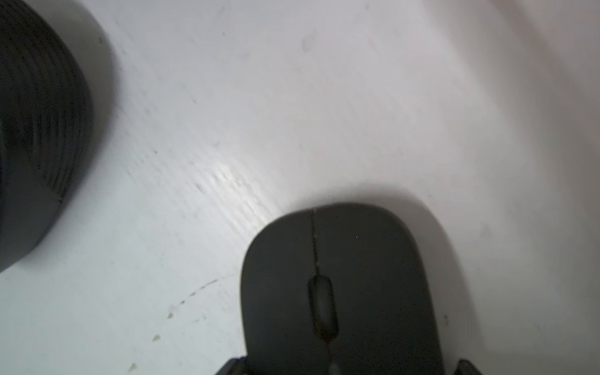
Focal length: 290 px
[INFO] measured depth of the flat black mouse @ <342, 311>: 0.081 meters
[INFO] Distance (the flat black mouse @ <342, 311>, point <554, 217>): 0.067 meters
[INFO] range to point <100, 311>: 0.126 meters
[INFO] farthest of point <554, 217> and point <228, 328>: Point <228, 328>
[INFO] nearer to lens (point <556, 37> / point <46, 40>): Point <556, 37>
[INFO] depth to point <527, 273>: 0.077 meters
